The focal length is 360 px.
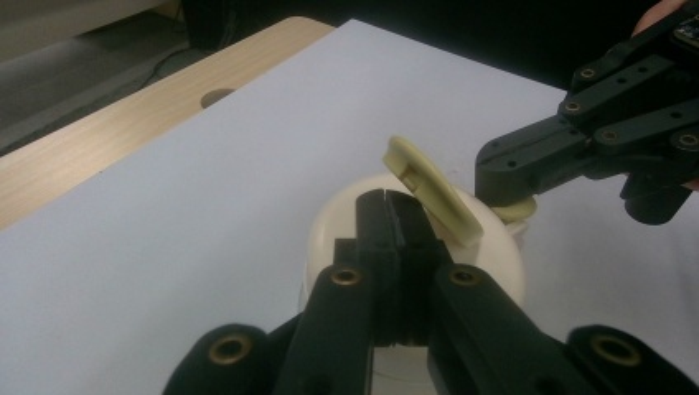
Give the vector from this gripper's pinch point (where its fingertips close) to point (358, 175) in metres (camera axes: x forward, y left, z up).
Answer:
(0.196, 0.002, 0.027)

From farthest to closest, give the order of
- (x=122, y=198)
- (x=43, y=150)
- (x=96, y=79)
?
(x=96, y=79) > (x=43, y=150) > (x=122, y=198)

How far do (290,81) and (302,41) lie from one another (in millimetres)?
142

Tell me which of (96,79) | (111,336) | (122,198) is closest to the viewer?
(111,336)

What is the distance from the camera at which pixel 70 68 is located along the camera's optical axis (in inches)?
57.66

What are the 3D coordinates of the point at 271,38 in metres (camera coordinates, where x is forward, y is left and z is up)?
(0.504, 0.111, 0.225)

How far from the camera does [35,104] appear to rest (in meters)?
1.303

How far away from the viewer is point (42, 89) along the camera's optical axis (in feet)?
4.459

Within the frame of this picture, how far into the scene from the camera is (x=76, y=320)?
0.207 m

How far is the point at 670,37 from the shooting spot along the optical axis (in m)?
0.142

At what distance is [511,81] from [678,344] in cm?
32.4

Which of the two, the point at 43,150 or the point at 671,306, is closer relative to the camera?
the point at 671,306

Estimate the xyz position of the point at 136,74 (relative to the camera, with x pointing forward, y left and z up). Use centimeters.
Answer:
(148.5, 89.3, 51.5)

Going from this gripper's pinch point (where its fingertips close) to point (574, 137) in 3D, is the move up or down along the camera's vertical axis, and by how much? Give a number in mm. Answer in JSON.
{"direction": "up", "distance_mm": 30}

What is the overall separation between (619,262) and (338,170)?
233 mm

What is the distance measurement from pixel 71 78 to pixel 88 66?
9.4cm

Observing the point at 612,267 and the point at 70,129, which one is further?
the point at 70,129

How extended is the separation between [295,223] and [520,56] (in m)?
0.429

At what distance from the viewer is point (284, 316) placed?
22.1 cm

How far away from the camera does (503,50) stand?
1.679ft

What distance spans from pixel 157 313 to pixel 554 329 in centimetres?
25.1

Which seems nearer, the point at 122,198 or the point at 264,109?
the point at 122,198

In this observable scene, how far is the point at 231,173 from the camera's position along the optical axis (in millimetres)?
296

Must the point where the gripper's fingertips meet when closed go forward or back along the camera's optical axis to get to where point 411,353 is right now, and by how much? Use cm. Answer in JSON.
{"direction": "back", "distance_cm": 1.8}

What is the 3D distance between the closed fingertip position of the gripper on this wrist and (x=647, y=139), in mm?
101

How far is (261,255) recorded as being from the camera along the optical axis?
0.248 metres

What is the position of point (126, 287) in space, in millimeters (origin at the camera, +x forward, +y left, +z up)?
(223, 140, -56)
